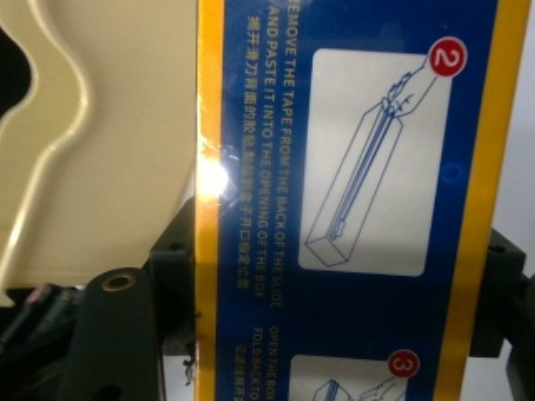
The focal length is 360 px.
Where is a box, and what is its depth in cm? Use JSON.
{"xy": [355, 89], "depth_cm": 6.4}
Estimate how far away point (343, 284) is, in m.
0.071
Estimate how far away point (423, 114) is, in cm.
6.4
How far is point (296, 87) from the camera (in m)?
0.064
